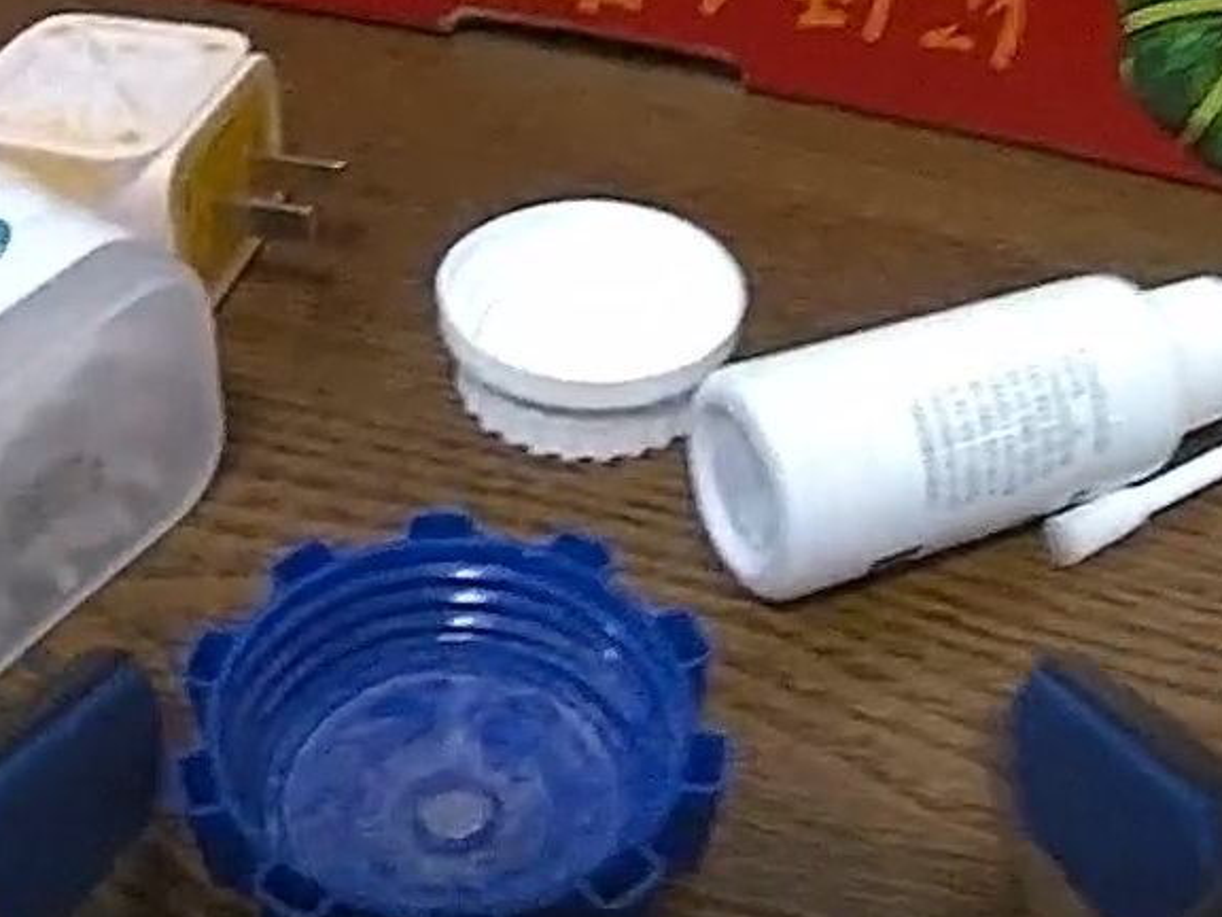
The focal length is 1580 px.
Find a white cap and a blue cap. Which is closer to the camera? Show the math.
White cap: pixel (590, 306), depth ≈ 21.0 cm
Blue cap: pixel (446, 767), depth ≈ 13.8 cm
Compare the depths: 13.8 < 21.0
Closer to the camera: blue cap
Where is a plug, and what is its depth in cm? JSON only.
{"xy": [124, 128], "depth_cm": 21.3}
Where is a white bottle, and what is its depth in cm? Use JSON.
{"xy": [991, 427], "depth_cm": 18.2}
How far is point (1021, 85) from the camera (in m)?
0.271
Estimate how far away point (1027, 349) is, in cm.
18.7
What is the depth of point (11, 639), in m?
0.174
